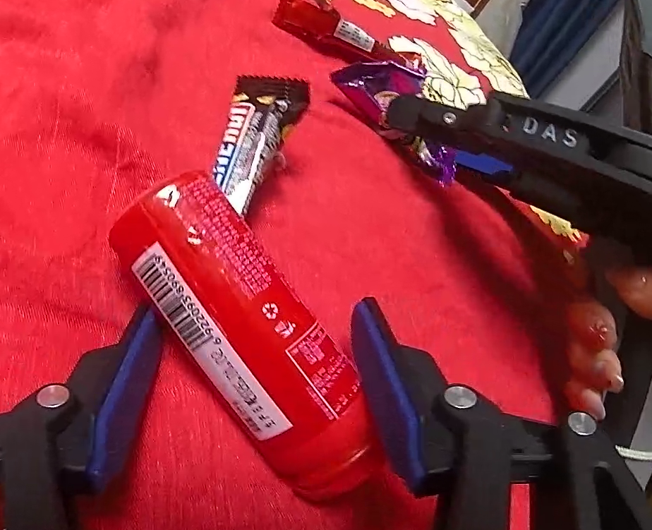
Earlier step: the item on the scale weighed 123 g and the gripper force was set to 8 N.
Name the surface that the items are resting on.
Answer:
a red cloth
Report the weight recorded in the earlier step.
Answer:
123 g
How far back from the lens is the purple wrapper at (383, 92) (cm)?
Answer:
21.3 cm
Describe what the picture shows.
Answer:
Black gripper jaws with blue pads are on either side of a red cylindrical container on a cloth, while another black gripper holds a purple wrapper near other wrapped snacks.
Say the depth of the dark snack bar wrapper at (259, 135). (in cm)
Answer:
14.3 cm
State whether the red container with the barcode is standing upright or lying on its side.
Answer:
lying on its side
